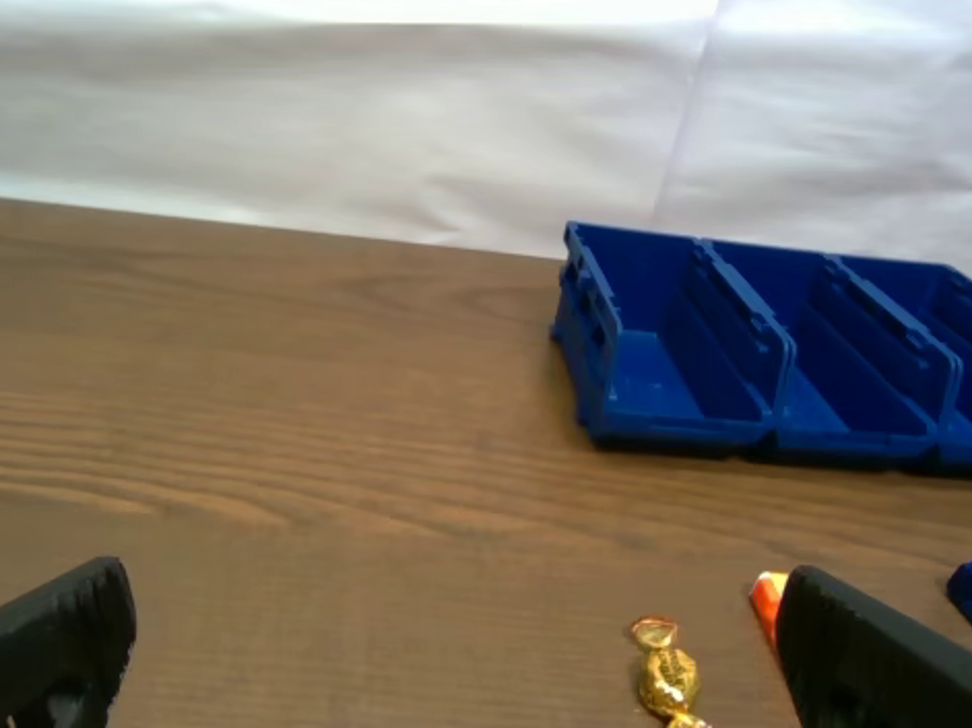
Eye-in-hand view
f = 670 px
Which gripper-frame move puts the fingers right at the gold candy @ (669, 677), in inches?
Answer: 3.2 right, 6.1 down, 4.4 forward
